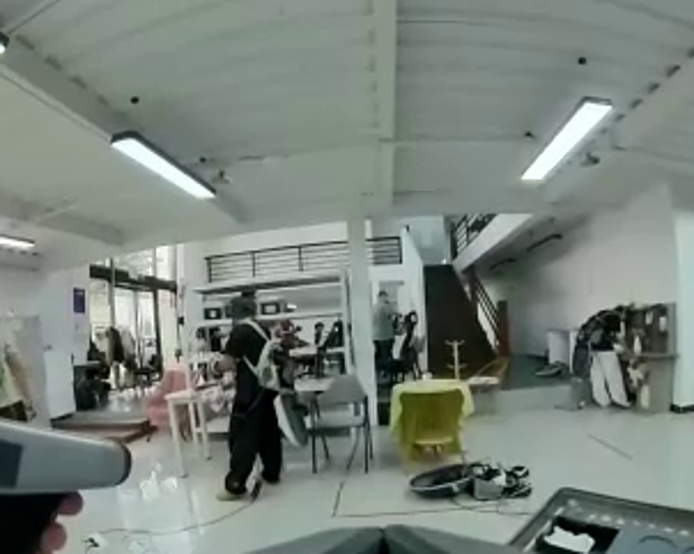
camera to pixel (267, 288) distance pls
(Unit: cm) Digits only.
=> 429
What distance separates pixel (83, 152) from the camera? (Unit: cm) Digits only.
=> 274
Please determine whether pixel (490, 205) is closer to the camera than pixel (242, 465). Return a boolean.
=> False
